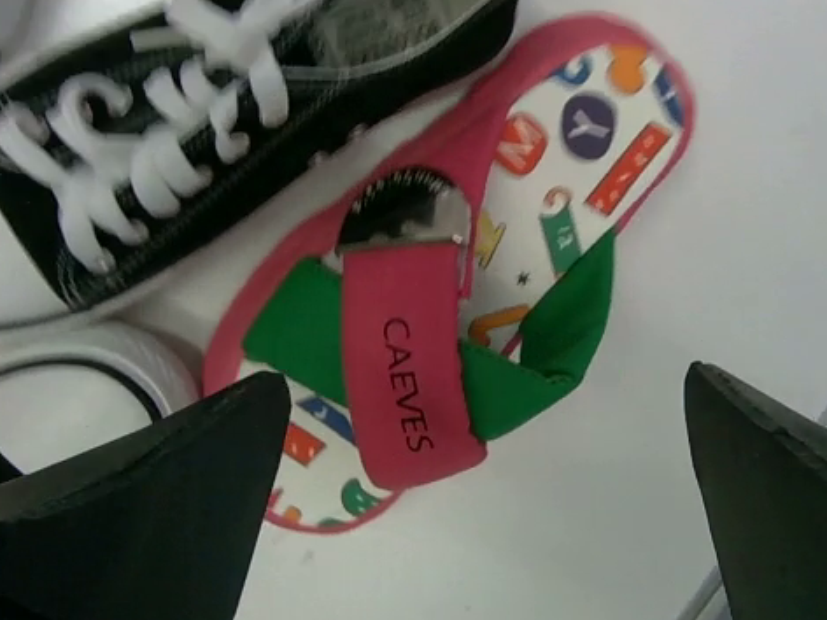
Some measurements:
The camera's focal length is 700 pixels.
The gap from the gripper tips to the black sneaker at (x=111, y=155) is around 157mm.
